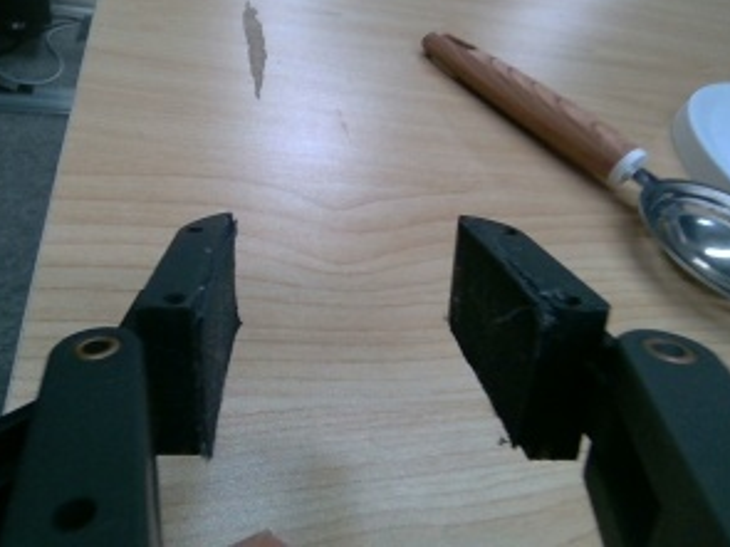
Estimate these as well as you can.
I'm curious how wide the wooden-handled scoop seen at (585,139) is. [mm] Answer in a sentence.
To fit around the wooden-handled scoop seen at (585,139), the fingers should spread 20 millimetres.
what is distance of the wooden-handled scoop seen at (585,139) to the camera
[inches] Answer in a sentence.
The wooden-handled scoop seen at (585,139) has a depth from the camera of 8.9 inches.
